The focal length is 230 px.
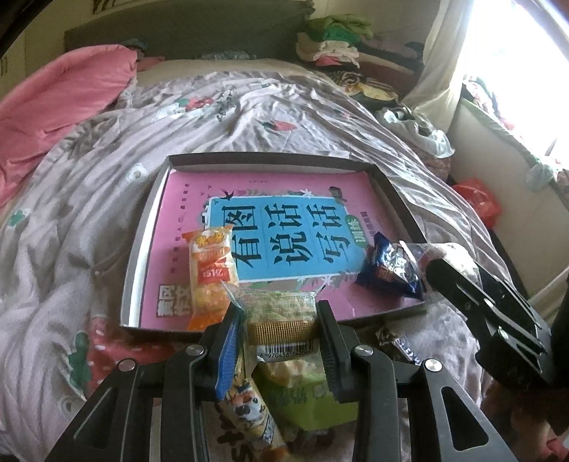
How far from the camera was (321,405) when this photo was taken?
0.390 ft

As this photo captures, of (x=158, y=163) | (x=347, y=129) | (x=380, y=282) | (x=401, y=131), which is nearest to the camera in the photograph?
(x=380, y=282)

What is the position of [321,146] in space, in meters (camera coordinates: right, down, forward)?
(0.069, -0.162, 0.423)

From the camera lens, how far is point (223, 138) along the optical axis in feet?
1.259

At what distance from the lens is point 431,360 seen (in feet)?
0.205

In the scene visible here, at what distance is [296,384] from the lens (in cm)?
13.2

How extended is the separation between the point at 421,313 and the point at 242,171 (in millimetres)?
283

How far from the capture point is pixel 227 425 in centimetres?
12.2

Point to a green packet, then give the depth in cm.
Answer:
(306, 399), 12.5 cm

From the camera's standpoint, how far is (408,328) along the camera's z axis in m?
0.199

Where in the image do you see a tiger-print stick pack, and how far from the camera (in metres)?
[249,414], 0.112 metres

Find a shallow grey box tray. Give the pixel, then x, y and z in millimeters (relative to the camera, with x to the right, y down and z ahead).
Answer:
(147,229), at (-138, -4, 207)

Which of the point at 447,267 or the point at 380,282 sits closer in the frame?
the point at 447,267

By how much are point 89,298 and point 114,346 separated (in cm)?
7.5

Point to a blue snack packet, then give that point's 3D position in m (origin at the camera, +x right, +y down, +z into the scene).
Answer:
[391, 270], at (0.103, 0.037, 0.207)

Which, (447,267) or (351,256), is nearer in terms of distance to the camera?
(447,267)

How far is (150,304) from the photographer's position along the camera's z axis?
0.560 feet

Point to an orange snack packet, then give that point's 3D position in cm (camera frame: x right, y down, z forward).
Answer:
(209,270), at (-5.8, 3.1, 17.4)

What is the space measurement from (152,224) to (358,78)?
5.244 ft

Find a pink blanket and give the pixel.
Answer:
(48, 112)

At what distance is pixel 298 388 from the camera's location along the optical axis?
0.131m

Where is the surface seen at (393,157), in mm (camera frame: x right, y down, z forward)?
(221, -153, 422)

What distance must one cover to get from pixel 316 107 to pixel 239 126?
0.301 m
